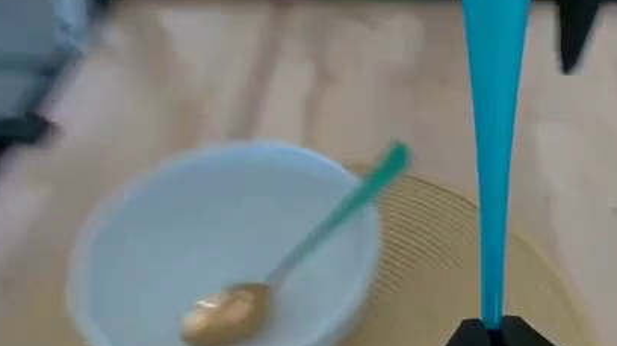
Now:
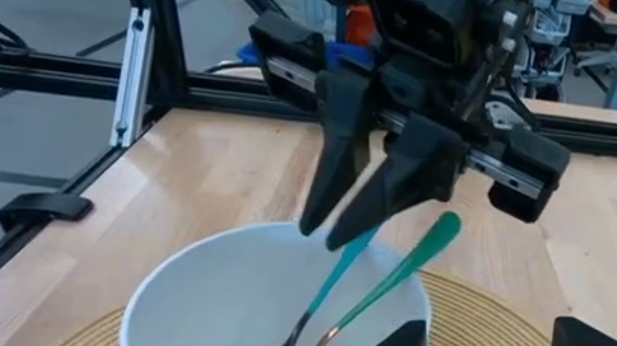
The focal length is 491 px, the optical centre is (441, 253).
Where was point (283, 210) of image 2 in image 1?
[250, 112]
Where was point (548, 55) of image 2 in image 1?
out of view
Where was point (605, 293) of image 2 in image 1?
[592, 181]
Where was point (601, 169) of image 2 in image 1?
[614, 22]
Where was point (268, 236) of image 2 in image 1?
[215, 163]
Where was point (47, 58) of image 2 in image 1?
out of view
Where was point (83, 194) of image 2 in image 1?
[46, 113]
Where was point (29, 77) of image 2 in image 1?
out of view
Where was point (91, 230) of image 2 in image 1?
[59, 155]
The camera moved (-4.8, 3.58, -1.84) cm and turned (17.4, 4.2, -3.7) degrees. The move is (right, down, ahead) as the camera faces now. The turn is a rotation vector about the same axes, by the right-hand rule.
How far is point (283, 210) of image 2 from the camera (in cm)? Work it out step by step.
In image 1: (250, 112)
Lens distortion: small
With the camera's turn undone = (250, 112) rotated by (-17.4, -4.2, 3.7) degrees = (221, 250)
Shift in x = 221 - 283 = -62 px
Pixels from centre = 221 - 441 = -220 px
Depth = (focal length * move right - pixels from centre * move ahead) / shift = (491 * (-4.8) - (-220) * (-1.84)) / (-62) = (-2356.8 - 404.8) / (-62) = -2761.6 / (-62) = 44.5 cm
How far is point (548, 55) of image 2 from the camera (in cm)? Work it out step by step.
In image 1: out of view, so can't triangulate
Estimated depth: about 209.1 cm
